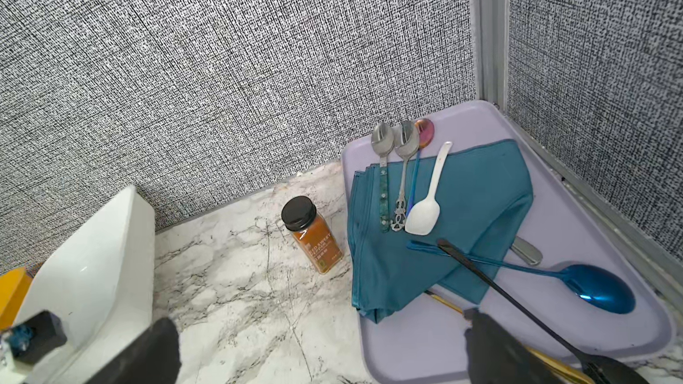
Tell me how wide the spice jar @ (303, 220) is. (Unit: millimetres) 42 mm.
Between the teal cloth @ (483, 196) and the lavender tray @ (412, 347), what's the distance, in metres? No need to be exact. 0.20 m.
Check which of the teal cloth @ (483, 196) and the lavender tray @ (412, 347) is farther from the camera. The teal cloth.
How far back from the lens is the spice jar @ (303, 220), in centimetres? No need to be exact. 36 cm.
